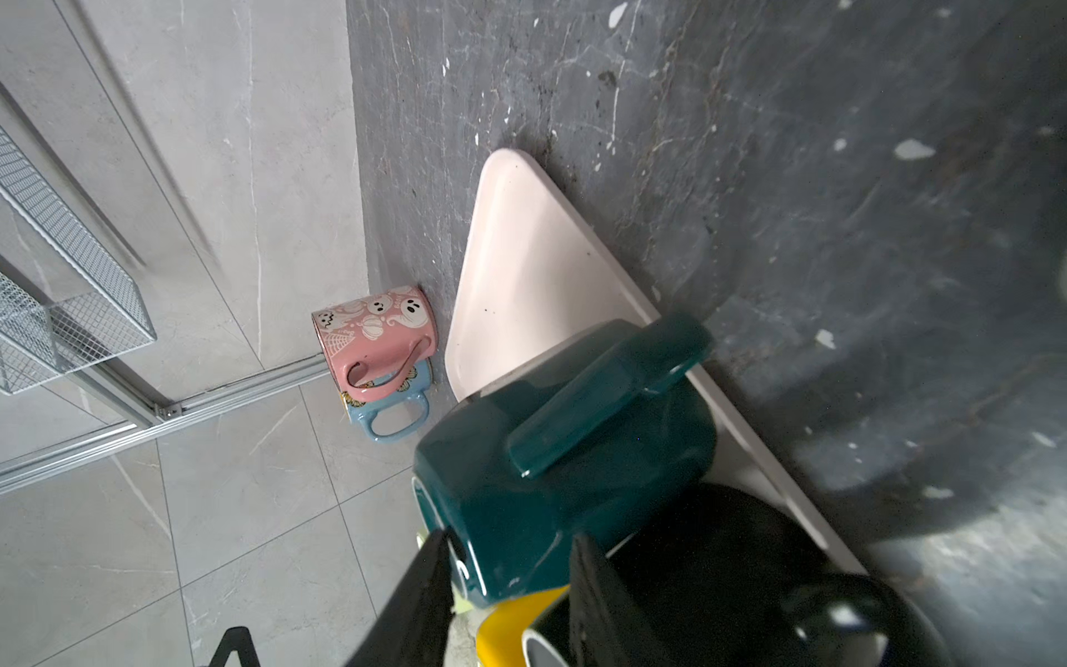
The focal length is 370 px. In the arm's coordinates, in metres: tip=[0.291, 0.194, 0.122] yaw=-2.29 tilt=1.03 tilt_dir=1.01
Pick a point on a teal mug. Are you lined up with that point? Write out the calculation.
Teal mug: pixel (576, 446)
Going straight down, the gripper lands at: (748, 383)
Error right in the image ≈ -0.018 m
Error up in the image ≈ -0.009 m
Image right, in the arm's axes = (cos(yaw), sin(yaw)) = (cos(-2.29), sin(-2.29)) = (-0.659, -0.752)
Image up, in the arm's axes = (-sin(yaw), cos(yaw)) = (0.752, -0.659)
Move = error right · image right + error up · image up = -0.018 · (-0.659, -0.752) + (-0.009) · (0.752, -0.659) = (0.005, 0.019) m
New position = tip + move = (0.291, 0.194) + (0.005, 0.019) = (0.296, 0.213) m
Distance to move = √(0.005² + 0.019²) = 0.01965 m
Lined up (within 0.02 m)? 0.01965 < 0.02, so yes
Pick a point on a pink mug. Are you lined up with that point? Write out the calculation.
Pink mug: pixel (375, 332)
Going straight down, the gripper lands at: (748, 383)
Error right in the image ≈ -0.309 m
Error up in the image ≈ -0.130 m (as if seen from straight overhead; perspective puts the point's pixel above the landing spot)
Image right, in the arm's axes = (cos(yaw), sin(yaw)) = (cos(-2.29), sin(-2.29)) = (-0.659, -0.752)
Image up, in the arm's axes = (-sin(yaw), cos(yaw)) = (0.752, -0.659)
Move = error right · image right + error up · image up = -0.309 · (-0.659, -0.752) + (-0.130) · (0.752, -0.659) = (0.106, 0.318) m
New position = tip + move = (0.291, 0.194) + (0.106, 0.318) = (0.397, 0.512) m
Distance to move = √(0.106² + 0.318²) = 0.335 m
Lined up (within 0.02 m)? 0.335 ≥ 0.02, so no
